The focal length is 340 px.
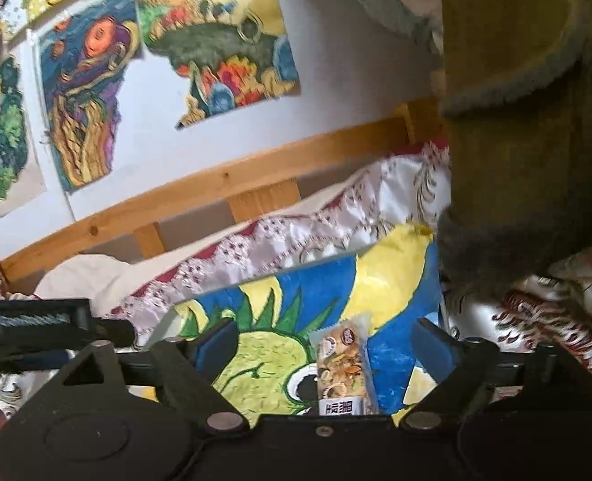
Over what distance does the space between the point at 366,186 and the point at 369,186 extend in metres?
0.01

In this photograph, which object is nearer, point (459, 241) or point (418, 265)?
point (459, 241)

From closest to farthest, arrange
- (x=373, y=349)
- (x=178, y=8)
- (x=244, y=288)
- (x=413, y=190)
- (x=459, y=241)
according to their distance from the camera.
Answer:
(x=459, y=241) < (x=373, y=349) < (x=413, y=190) < (x=244, y=288) < (x=178, y=8)

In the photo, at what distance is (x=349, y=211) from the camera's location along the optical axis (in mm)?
473

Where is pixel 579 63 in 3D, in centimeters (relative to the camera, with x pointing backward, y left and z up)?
(-12.0, -15.7, 10.2)

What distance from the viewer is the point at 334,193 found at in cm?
51.2

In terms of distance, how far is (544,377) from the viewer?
65 mm

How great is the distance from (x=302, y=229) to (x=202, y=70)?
35.7 centimetres

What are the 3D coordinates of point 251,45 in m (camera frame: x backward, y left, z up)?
(-0.538, 0.087, 0.350)

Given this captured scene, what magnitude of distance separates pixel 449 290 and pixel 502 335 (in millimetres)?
60

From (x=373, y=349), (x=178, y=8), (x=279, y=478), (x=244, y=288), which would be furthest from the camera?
(x=178, y=8)

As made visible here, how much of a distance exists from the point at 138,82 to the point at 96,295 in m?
0.40

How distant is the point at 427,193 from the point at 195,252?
1.149 ft

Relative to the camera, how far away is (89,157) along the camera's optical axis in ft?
1.91

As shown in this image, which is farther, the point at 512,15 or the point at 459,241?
the point at 459,241

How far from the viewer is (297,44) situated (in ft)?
1.77

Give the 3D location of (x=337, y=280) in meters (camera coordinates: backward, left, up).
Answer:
(-0.360, -0.044, -0.042)

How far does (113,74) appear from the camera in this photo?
53.4cm

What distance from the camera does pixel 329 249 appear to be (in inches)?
17.03

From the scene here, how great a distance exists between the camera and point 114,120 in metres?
0.56

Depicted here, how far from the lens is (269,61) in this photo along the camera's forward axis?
55.1cm

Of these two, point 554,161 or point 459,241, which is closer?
point 554,161

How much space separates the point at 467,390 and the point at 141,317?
50.7 cm
